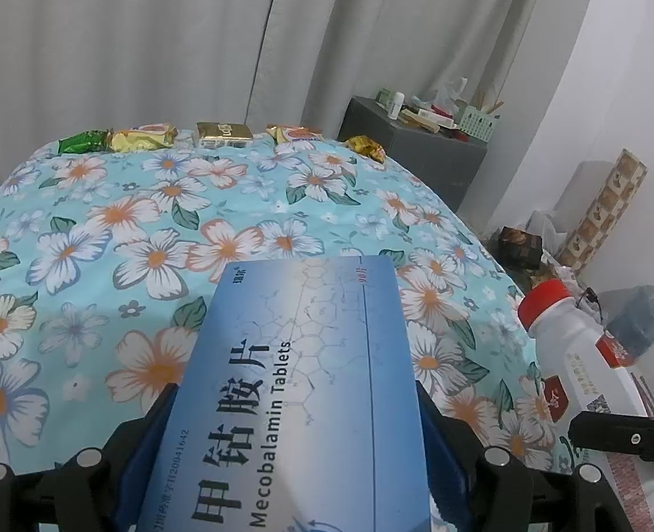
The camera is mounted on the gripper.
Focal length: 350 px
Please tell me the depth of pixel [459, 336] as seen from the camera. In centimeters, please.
approx. 28.0 centimeters

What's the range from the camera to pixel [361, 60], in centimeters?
approx. 110.3 centimeters

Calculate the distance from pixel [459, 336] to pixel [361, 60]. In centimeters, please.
approx. 114.1 centimeters

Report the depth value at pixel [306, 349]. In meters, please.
approx. 0.112 meters

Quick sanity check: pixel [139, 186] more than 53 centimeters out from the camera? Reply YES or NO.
NO

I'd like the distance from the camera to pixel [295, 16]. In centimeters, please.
approx. 92.0 centimeters

